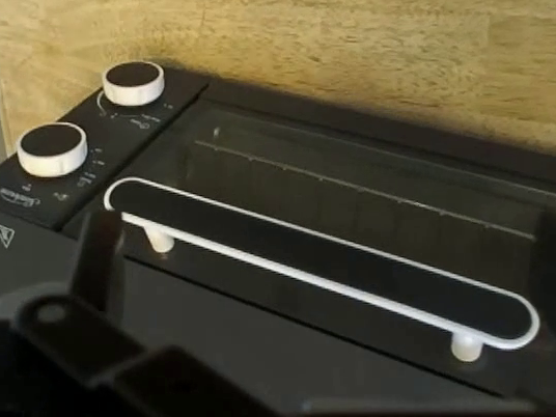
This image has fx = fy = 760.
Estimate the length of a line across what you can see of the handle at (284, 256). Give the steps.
Real size ~ 19.9 cm
Endpoints: (104, 194), (529, 341)
Size in the image = sqrt((529 - 104)**2 + (341 - 194)**2) = 450 px
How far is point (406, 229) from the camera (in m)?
0.429
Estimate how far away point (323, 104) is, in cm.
50.4
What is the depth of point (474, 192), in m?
0.453
